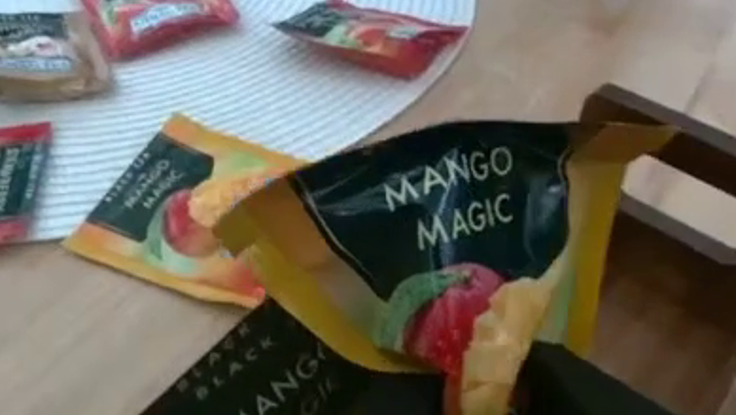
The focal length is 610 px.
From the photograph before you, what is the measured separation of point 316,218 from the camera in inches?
3.97

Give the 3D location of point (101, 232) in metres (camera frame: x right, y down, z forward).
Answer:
(-0.089, 0.009, 0.213)

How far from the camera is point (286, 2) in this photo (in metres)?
0.33

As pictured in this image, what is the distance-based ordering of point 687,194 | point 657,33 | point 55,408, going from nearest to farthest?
point 55,408
point 687,194
point 657,33

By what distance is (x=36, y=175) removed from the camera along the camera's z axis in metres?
0.23

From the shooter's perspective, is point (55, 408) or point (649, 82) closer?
point (55, 408)

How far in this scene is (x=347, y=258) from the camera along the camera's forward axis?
0.324ft

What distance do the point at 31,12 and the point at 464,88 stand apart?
0.715 feet

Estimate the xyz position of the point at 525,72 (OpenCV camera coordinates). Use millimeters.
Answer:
(72, -62, 281)

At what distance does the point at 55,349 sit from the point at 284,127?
0.12 meters

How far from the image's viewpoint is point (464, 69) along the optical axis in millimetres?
284

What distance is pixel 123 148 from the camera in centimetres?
24.5

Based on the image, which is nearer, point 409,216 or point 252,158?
point 409,216

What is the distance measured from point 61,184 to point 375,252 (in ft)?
0.57

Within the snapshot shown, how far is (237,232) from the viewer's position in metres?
0.11

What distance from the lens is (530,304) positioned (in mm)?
94

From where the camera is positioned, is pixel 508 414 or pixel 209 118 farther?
pixel 209 118

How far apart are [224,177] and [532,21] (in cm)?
18.3

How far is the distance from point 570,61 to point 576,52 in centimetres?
1.1

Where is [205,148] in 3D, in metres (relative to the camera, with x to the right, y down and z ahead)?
(-0.059, -0.021, 0.234)

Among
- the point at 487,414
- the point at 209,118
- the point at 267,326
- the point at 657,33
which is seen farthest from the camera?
the point at 657,33

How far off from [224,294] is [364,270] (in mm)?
105

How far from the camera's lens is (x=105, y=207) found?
0.22 meters
